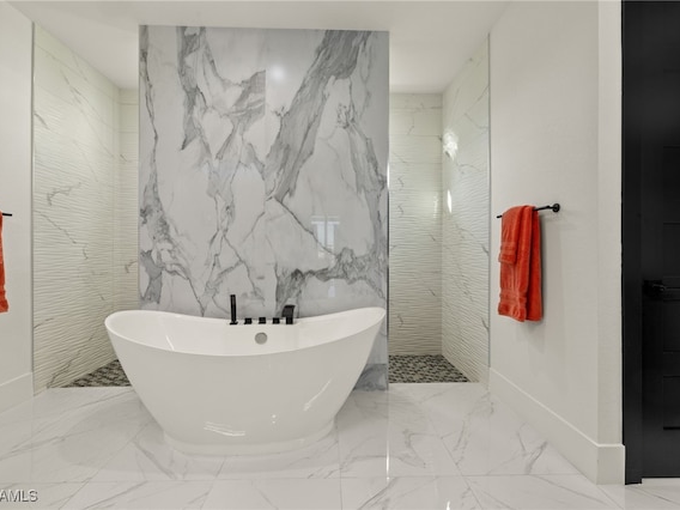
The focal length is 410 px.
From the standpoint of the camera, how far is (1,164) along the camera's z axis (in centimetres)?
245

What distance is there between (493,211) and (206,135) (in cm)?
204

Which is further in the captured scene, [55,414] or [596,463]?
[55,414]

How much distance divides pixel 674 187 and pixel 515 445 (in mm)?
1394

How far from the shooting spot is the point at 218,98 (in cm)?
279

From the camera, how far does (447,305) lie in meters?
3.80

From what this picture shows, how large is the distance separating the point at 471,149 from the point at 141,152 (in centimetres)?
243

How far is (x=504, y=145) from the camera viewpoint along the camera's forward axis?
103 inches

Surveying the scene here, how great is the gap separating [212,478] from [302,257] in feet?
4.75

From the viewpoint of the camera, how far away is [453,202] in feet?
11.9

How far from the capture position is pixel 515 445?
2.05 meters

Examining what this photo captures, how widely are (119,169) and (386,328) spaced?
291 cm

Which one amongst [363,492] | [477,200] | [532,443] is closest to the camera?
[363,492]

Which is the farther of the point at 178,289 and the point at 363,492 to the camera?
the point at 178,289

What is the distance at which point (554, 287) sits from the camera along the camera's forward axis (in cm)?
206

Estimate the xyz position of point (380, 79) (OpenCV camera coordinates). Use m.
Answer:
(0.28, -1.23, 2.86)

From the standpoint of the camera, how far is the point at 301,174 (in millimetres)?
2805

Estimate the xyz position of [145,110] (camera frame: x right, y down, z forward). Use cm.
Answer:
(-132, -98, 276)

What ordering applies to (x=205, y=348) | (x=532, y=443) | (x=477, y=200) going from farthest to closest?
(x=477, y=200), (x=205, y=348), (x=532, y=443)

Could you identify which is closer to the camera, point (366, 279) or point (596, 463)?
point (596, 463)

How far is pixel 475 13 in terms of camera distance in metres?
2.64

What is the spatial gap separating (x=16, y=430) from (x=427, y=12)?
3.45 metres

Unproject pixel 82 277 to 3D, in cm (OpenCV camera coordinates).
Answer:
(-208, 18, 326)
